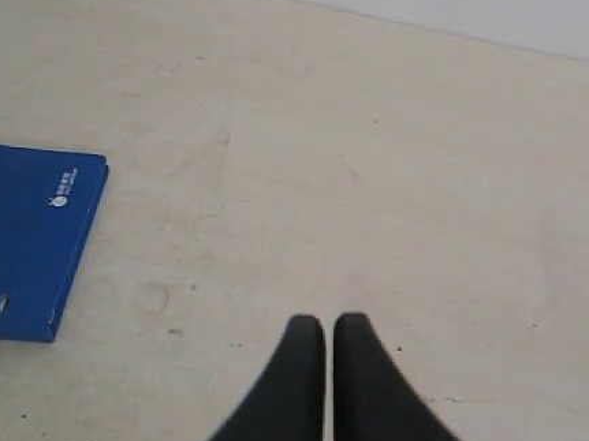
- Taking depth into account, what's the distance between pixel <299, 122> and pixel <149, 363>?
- Roughly 24.4 cm in a straight line.
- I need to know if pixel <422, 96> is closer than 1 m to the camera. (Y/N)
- Y
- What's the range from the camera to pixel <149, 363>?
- Somewhere near 44.4 cm.
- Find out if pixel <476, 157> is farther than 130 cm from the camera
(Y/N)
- N
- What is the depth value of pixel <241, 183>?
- 53.7 cm.
